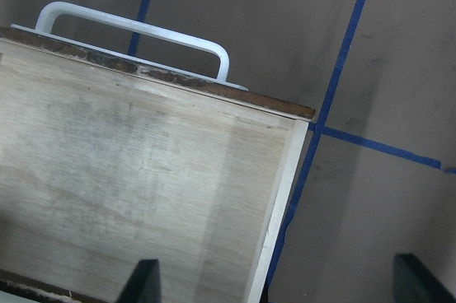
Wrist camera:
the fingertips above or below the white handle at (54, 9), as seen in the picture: below
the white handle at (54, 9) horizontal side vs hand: left
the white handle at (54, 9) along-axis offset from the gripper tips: 0.18m
